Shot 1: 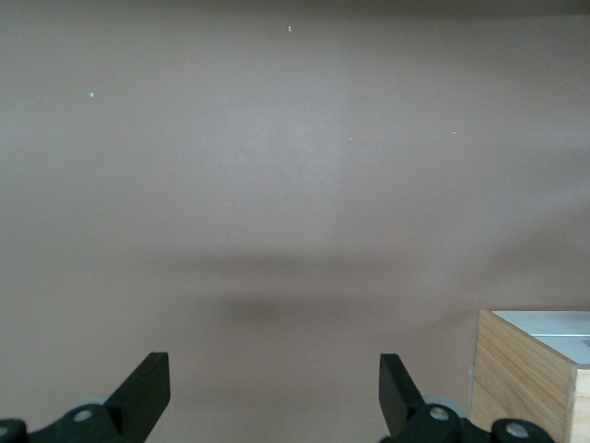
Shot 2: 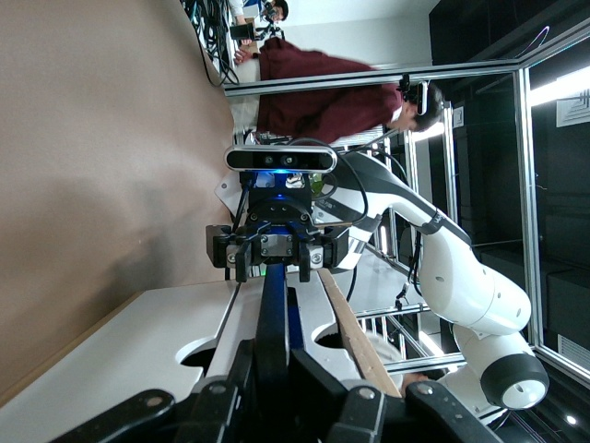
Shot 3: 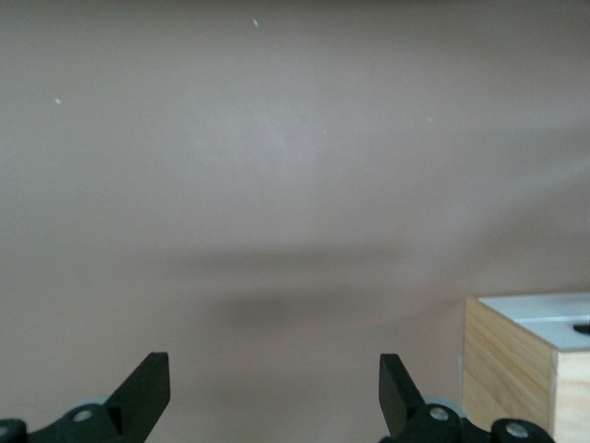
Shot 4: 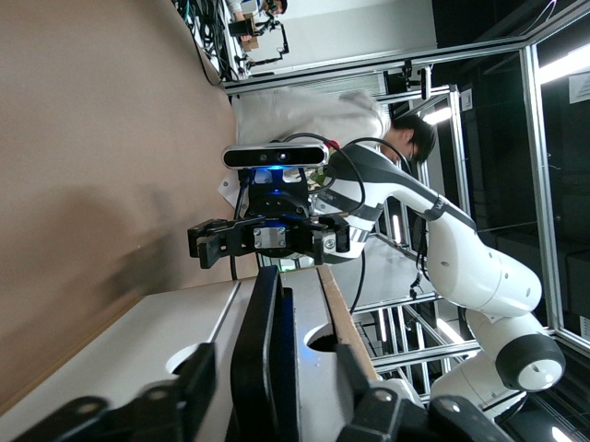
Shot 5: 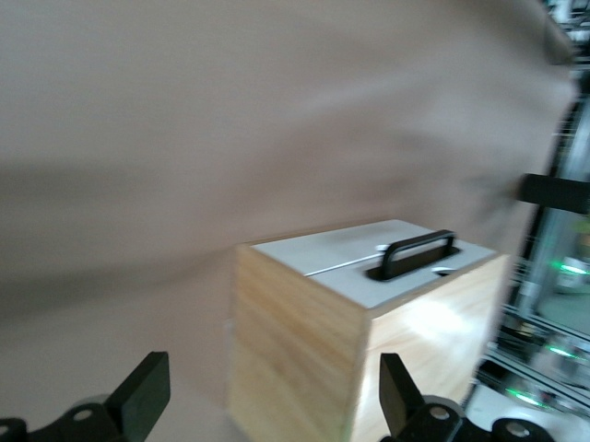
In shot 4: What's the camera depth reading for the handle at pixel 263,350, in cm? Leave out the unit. 13.8
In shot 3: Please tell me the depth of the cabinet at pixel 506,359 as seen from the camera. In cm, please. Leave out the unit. 49.0
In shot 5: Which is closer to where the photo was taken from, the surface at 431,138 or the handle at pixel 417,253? handle at pixel 417,253
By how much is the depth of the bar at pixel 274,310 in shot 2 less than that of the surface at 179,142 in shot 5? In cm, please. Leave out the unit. 18.6
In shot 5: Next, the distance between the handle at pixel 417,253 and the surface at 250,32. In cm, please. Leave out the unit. 30.8
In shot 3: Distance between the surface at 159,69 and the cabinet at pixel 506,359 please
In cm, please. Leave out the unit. 65.0
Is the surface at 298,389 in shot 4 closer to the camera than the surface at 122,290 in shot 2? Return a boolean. true
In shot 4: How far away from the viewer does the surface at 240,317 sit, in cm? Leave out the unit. 27.4
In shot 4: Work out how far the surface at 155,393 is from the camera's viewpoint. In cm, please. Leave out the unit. 11.3
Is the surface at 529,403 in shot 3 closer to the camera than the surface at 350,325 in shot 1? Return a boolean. true
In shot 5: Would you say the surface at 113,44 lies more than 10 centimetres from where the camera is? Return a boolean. true
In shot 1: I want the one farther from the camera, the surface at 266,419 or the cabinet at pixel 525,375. surface at 266,419
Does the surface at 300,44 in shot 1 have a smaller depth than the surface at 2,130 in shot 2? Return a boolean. false
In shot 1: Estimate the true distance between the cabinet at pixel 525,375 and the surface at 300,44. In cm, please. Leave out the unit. 57.5
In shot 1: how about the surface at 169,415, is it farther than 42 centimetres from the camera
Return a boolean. true
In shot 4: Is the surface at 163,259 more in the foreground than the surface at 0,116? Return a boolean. false
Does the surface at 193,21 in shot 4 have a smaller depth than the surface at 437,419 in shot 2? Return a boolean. false
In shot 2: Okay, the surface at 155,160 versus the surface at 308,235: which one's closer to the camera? surface at 308,235
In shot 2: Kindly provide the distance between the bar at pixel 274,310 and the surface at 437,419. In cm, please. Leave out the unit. 9.1
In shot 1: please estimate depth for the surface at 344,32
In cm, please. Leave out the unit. 54.2
